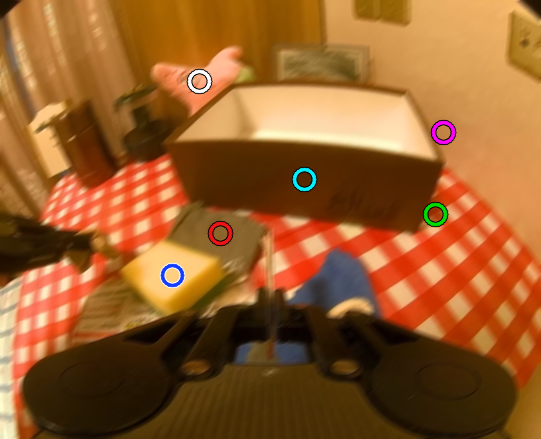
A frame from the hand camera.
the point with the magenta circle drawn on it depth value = 36.3 cm.
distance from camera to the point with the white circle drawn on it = 45.8 cm.
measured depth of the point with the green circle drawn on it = 31.6 cm.
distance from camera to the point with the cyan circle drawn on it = 28.6 cm.
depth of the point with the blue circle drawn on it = 22.6 cm.
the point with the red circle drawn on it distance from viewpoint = 32.5 cm.
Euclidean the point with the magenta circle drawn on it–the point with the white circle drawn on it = 50.4 cm.
